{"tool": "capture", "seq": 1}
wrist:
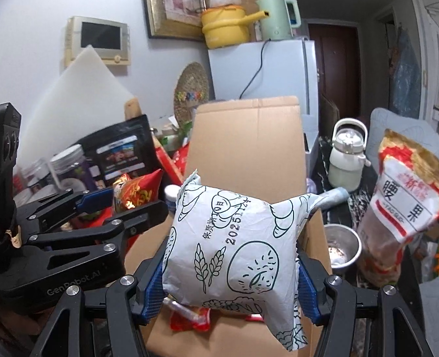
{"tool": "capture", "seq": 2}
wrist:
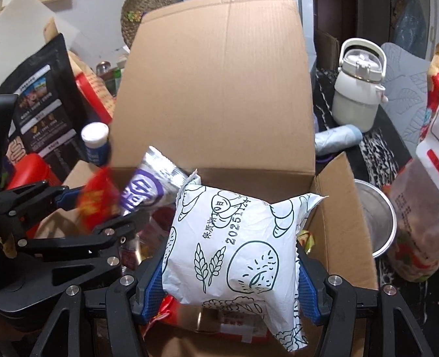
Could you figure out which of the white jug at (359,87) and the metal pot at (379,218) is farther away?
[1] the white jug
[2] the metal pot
[1] the white jug
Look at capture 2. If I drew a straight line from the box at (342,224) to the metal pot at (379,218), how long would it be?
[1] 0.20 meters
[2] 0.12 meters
[2] 0.12 meters
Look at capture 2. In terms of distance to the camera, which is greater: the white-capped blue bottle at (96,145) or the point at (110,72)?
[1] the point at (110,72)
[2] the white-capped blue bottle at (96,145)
[1] the point at (110,72)
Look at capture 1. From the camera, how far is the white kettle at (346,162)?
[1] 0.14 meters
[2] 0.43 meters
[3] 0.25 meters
[2] 0.43 meters
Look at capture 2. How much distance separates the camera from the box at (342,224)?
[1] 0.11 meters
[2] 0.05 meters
[1] 0.11 meters
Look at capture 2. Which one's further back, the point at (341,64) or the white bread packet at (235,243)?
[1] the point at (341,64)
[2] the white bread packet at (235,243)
[1] the point at (341,64)
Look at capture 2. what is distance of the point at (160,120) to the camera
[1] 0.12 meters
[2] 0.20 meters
[2] 0.20 meters
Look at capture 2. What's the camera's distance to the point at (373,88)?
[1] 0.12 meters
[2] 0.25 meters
[2] 0.25 meters
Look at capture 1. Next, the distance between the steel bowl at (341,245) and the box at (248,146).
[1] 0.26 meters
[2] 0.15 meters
[1] 0.26 meters
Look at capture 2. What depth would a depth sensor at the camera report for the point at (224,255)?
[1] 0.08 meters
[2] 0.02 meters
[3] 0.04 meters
[1] 0.08 meters
